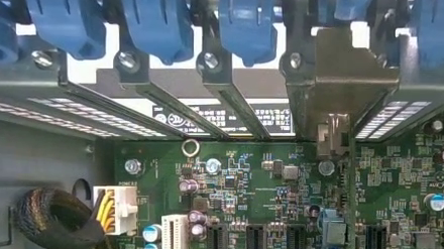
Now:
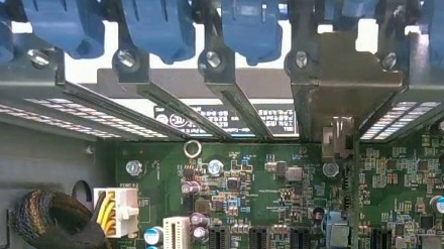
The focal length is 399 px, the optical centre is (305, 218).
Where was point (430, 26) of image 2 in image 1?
[418, 29]
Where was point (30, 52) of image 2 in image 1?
[34, 54]
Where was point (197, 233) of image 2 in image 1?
[195, 230]
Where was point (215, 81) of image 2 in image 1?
[213, 81]
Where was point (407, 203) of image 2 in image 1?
[401, 201]
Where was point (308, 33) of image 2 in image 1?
[302, 35]
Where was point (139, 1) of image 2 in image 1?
[140, 4]
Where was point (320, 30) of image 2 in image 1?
[313, 33]
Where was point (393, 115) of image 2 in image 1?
[386, 114]
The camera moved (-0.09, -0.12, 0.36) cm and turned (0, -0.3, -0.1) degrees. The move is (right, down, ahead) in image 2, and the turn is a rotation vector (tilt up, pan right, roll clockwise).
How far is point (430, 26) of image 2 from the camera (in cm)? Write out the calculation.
Same point in image 1: (418, 29)
Lens distortion: small
With the camera's turn undone = (418, 29) rotated by (0, 0.3, 0.1) degrees = (421, 29)
Shift in x = 421 - 430 = -9 px, too small to triangulate
Depth by eye: about 8.2 cm
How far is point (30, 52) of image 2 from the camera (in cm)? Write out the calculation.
Same point in image 1: (34, 54)
Lens distortion: too large to triangulate
Depth by eye: about 8.9 cm
